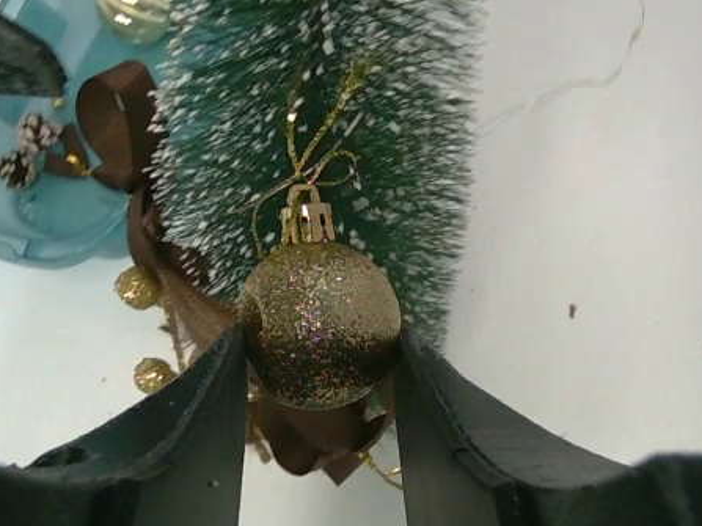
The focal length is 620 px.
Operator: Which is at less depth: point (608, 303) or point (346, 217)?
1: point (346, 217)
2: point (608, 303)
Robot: 1
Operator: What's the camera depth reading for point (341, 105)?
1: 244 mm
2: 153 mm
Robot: 2
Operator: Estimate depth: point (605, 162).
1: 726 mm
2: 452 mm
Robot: 2
